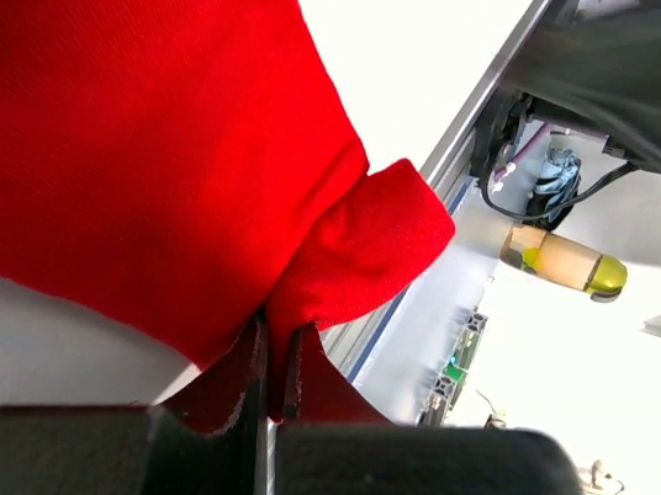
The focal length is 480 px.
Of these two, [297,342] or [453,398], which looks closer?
[297,342]

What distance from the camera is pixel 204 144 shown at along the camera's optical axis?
0.340 ft

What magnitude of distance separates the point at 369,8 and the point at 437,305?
1.198 feet

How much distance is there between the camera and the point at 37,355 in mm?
92

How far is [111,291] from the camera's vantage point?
0.322 ft

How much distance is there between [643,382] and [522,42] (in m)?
0.784

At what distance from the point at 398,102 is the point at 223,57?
0.380ft

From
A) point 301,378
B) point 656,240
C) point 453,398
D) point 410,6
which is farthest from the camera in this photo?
point 656,240

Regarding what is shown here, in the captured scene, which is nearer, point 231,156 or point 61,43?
point 61,43

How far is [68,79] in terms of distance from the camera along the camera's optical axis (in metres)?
0.074

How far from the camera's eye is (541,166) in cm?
81.0

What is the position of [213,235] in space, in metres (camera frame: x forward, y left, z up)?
(0.116, 0.028, 0.003)

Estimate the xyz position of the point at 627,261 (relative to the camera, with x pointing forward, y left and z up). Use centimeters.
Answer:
(94.2, -56.4, -2.8)

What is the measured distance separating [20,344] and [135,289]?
2.4 cm

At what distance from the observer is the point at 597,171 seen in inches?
33.01

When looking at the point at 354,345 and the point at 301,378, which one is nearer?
the point at 301,378

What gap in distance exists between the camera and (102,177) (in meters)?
0.085

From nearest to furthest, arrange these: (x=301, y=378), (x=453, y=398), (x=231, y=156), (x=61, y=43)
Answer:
(x=61, y=43)
(x=301, y=378)
(x=231, y=156)
(x=453, y=398)

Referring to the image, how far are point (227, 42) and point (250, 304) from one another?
67 mm

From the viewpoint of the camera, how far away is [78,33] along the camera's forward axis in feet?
0.238

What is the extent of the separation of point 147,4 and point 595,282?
2.584 ft

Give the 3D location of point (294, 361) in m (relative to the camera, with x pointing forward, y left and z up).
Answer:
(0.102, 0.008, -0.024)

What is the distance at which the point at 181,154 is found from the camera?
9.9 centimetres
